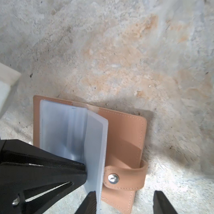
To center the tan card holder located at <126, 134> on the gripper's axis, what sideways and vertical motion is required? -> right: 0 millimeters, up: 12 millimeters
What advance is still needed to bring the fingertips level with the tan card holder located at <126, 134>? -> ~57 millimeters
